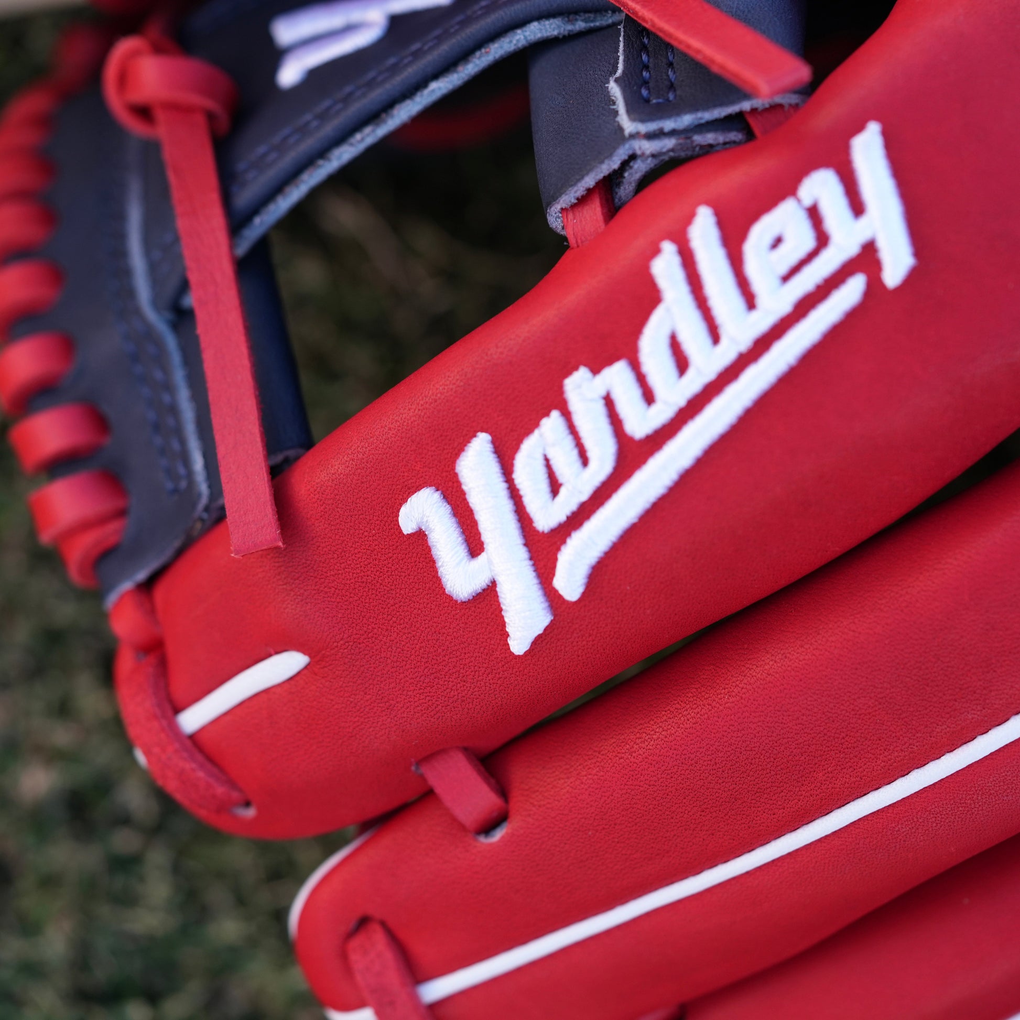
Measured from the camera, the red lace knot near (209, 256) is 18.2 centimeters away.
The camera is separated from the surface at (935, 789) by 17.4 centimeters.
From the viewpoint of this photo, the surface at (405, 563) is 17.0 centimeters away.
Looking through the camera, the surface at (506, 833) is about 18.2 centimeters away.
